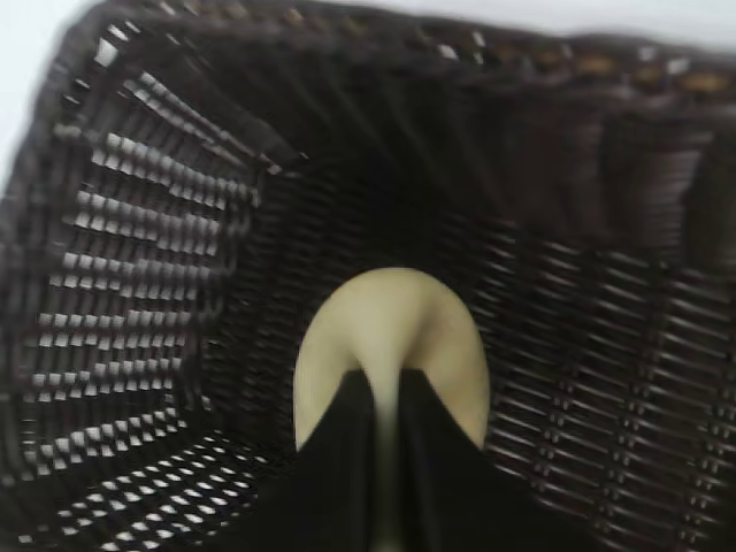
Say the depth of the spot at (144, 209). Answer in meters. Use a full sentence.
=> The distance between the lens and the spot at (144, 209) is 0.232 meters.
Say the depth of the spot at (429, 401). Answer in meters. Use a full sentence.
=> The distance between the lens and the spot at (429, 401) is 0.102 meters.
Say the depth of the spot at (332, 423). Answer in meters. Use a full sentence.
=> The distance between the lens and the spot at (332, 423) is 0.095 meters.
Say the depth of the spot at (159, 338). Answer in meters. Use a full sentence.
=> The distance between the lens and the spot at (159, 338) is 0.250 meters.
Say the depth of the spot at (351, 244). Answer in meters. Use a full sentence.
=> The distance between the lens and the spot at (351, 244) is 0.244 meters.
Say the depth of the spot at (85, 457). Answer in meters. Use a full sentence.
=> The distance between the lens and the spot at (85, 457) is 0.221 meters.
